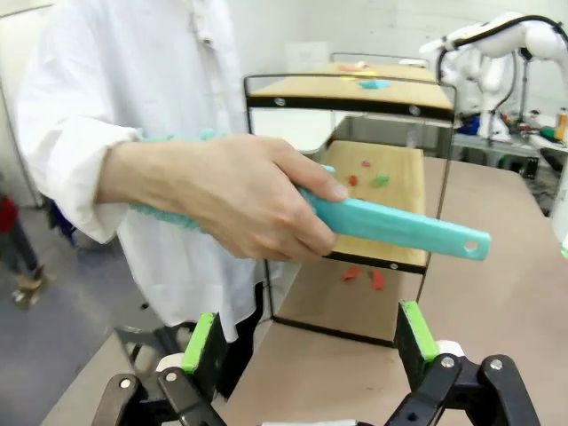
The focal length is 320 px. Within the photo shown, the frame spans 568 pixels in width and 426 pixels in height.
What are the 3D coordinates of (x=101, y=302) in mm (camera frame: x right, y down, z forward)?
(-1100, 494, 1648)

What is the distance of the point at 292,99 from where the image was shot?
297 mm

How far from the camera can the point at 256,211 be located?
20.5cm

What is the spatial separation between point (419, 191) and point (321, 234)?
0.345m

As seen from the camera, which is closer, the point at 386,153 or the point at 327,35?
the point at 386,153

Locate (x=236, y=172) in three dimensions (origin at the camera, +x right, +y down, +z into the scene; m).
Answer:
(-0.033, -0.030, 0.206)

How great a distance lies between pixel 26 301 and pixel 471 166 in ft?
8.443

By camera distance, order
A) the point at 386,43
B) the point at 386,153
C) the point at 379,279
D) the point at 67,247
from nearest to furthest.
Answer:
1. the point at 379,279
2. the point at 386,153
3. the point at 67,247
4. the point at 386,43

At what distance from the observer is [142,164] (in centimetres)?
21.4

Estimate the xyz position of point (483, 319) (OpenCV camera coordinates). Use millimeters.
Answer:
(325, 168, 450)

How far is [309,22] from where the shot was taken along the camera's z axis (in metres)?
2.728

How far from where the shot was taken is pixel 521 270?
0.533 m

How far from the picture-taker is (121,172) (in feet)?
0.718

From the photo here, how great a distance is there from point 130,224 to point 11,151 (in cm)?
313.1

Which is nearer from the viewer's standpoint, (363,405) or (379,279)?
(363,405)

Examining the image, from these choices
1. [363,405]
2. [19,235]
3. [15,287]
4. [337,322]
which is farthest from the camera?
[15,287]

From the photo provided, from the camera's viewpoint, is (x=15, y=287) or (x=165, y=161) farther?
(x=15, y=287)

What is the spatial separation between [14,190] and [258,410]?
367.1 cm

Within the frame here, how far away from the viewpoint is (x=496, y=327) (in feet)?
1.415

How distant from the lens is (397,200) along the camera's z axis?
0.473 meters

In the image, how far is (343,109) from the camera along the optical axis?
0.934 feet

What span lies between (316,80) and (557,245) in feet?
2.297

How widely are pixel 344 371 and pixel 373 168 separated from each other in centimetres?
35.3
